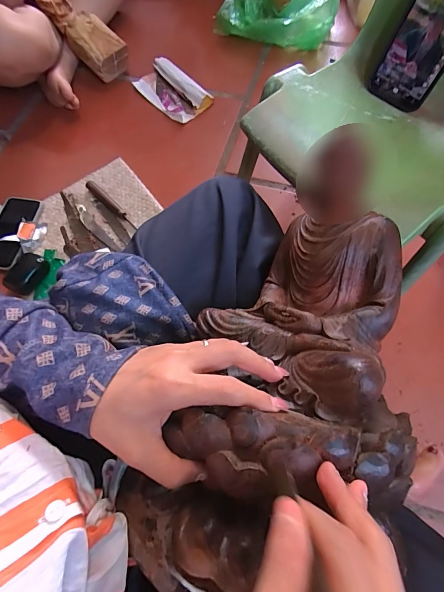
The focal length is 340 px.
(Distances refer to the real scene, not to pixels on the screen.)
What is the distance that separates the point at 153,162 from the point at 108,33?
0.307 meters

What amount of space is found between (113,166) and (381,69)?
0.548 metres

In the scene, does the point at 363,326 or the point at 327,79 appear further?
the point at 327,79

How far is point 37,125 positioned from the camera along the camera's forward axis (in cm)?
79.1

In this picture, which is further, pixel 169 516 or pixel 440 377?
pixel 440 377

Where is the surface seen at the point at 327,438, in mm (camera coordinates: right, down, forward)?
(68, 90, 217)

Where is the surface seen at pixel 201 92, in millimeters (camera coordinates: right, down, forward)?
(-47, -480, 762)

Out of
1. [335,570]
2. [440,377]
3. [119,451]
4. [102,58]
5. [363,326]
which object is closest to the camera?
[335,570]

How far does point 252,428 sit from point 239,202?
0.275 m

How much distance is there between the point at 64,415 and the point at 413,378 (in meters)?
0.504

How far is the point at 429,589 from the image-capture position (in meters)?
0.263

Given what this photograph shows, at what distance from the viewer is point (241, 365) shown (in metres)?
0.251

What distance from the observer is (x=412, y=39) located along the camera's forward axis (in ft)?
1.239

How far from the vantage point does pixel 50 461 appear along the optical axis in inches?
9.90

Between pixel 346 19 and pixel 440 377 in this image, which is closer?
pixel 440 377

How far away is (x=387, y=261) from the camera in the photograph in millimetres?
291

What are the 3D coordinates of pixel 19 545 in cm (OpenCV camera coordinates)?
(-11.9, 14.7, 22.1)

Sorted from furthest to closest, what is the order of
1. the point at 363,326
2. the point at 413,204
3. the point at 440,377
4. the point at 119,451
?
1. the point at 440,377
2. the point at 413,204
3. the point at 363,326
4. the point at 119,451

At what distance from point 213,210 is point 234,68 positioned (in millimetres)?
735

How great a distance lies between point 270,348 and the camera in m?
0.301

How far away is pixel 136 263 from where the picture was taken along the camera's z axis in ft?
1.203

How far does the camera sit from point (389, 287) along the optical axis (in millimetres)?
287

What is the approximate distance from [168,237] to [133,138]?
50.9 centimetres
